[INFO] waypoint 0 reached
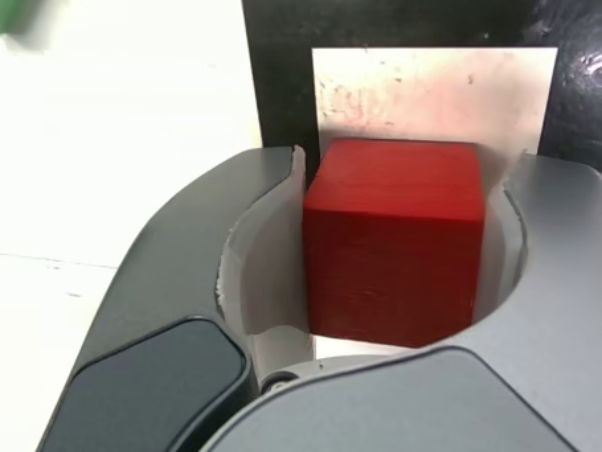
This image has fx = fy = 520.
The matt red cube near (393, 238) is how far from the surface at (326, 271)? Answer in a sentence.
The estimated distance from the matt red cube near (393, 238) to the surface at (326, 271) is 1.9 cm.
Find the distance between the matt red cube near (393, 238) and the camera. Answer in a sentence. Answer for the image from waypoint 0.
The camera sees the matt red cube near (393, 238) at a depth of 11.5 cm.
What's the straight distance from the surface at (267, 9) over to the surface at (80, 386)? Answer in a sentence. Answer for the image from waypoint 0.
The surface at (80, 386) lies at a distance from the surface at (267, 9) of about 10.4 cm.
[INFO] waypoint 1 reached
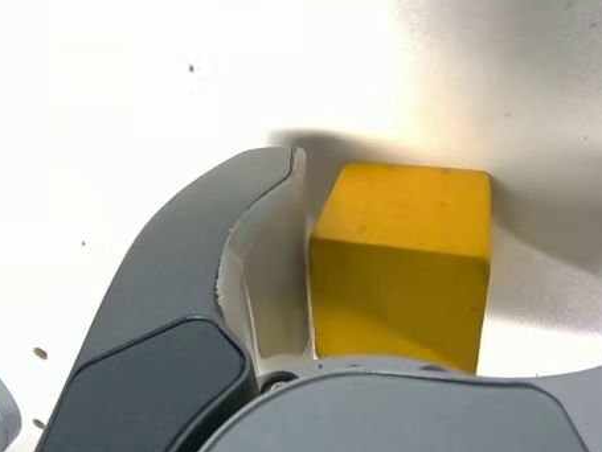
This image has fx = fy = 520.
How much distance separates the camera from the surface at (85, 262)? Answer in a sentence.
The surface at (85, 262) appears at a camera distance of 20.9 cm.
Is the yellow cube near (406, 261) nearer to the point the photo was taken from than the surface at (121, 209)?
yes
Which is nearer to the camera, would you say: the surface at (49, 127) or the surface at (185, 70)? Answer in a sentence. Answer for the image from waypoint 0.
Between the surface at (49, 127) and the surface at (185, 70), the lens is nearest to the surface at (185, 70).
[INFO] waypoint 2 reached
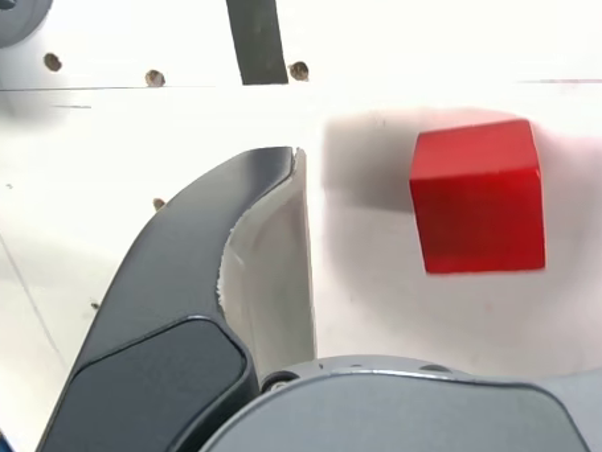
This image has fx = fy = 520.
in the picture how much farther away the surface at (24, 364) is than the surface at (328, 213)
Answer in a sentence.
Subtracting the depth of the surface at (328, 213) from that of the surface at (24, 364) gives 14.7 cm.
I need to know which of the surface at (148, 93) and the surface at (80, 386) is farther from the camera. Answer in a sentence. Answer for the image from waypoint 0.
Checking the surface at (148, 93) against the surface at (80, 386), the farther from the camera turns out to be the surface at (148, 93).
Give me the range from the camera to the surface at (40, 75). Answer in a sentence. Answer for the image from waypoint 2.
The distance from the camera to the surface at (40, 75) is 23.4 cm.
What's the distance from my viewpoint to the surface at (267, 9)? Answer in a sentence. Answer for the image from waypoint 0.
From where the picture was taken, the surface at (267, 9) is about 13.3 cm away.
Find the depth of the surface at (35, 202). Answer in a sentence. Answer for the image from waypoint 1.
As far as I can tell, the surface at (35, 202) is 19.9 cm from the camera.
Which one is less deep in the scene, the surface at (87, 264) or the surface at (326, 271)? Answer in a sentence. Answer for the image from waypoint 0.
Comparing how far the surface at (87, 264) and the surface at (326, 271) are from the camera, the nearer is the surface at (326, 271).
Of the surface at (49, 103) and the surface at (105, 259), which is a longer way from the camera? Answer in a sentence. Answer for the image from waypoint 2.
Of the surface at (49, 103) and the surface at (105, 259), the more distant from the viewpoint is the surface at (105, 259).
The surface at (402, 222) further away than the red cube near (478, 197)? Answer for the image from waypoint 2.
yes
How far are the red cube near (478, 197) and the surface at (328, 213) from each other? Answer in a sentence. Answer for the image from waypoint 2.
Going straight from the red cube near (478, 197) to the surface at (328, 213) covers 8.1 cm.
